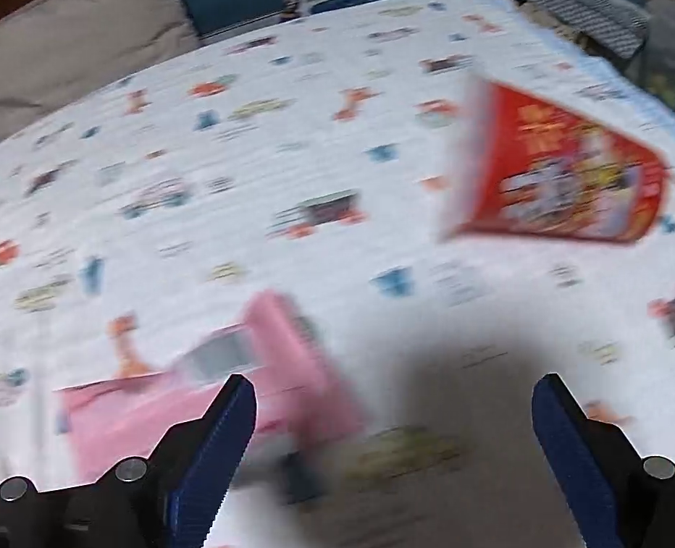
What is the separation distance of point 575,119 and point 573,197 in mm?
39

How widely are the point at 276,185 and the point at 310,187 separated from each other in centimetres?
2.3

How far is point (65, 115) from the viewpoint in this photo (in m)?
0.409

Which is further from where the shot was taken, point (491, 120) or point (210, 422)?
point (491, 120)

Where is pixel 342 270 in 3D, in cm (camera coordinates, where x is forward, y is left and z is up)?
(23.4, -0.2, 0.2)

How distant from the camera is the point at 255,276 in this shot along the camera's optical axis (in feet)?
0.782

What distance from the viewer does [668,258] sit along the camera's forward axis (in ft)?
0.687

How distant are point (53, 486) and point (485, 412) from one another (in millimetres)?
217

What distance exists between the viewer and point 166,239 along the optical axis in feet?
0.870

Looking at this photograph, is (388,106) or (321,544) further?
(388,106)

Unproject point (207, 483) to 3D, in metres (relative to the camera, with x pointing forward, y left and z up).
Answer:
(0.082, 0.028, -0.043)

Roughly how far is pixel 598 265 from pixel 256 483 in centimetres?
20.5

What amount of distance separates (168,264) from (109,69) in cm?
86.9

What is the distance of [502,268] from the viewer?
22.1 cm

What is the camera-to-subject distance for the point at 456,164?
27.5 cm

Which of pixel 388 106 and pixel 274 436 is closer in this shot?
pixel 274 436

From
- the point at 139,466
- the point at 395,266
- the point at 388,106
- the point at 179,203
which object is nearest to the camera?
the point at 139,466

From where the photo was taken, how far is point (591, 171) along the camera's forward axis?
181 mm

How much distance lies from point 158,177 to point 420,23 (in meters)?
0.324

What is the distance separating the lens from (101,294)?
0.247m

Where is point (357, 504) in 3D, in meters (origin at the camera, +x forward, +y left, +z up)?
(0.162, -0.006, -0.092)

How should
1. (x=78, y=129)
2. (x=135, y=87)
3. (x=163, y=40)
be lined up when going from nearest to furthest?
(x=78, y=129), (x=135, y=87), (x=163, y=40)

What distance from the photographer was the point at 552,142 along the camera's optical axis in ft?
0.591
